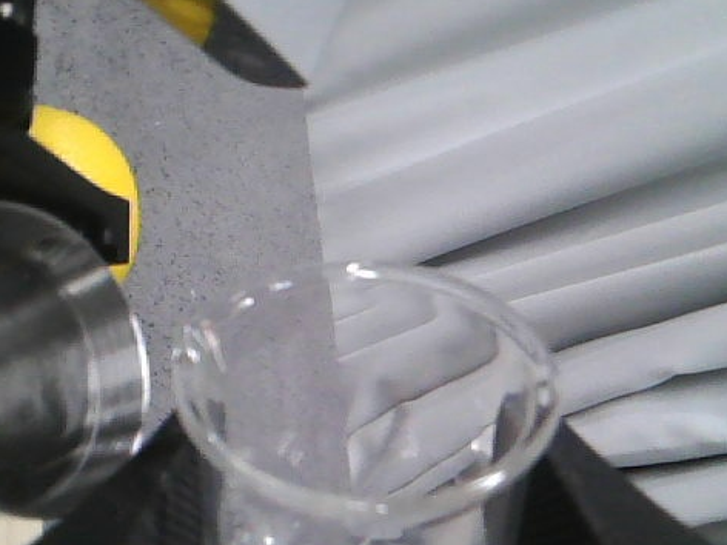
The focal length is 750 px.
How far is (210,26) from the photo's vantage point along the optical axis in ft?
0.43

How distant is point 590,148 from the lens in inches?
23.12

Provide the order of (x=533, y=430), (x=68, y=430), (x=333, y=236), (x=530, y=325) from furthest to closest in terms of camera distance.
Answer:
(x=333, y=236), (x=530, y=325), (x=68, y=430), (x=533, y=430)

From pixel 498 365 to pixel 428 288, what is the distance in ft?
0.06

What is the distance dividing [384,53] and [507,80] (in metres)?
0.12

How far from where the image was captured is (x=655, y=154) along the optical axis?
57.5cm

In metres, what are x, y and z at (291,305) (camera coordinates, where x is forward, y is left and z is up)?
(0.122, 0.012, -0.005)

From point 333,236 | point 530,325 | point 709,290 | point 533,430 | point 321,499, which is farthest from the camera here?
point 333,236

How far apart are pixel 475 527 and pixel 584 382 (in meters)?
0.46

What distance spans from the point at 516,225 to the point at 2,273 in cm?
53.4

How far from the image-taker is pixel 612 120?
58.3 cm

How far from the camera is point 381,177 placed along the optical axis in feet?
2.19

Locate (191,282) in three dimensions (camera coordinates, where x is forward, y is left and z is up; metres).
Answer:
(0.472, 0.107, -0.006)

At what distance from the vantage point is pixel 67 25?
42.4 cm

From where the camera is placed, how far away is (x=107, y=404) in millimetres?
128

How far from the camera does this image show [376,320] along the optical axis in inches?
5.08

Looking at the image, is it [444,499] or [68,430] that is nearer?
[444,499]

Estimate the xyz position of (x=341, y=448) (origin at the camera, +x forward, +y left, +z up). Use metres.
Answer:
(0.139, 0.004, -0.032)

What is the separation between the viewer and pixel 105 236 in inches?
7.73

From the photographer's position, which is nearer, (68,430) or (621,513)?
(621,513)

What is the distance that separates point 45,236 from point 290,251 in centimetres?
49.2

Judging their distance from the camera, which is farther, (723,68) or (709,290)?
(723,68)

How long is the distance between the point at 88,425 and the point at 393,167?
559mm
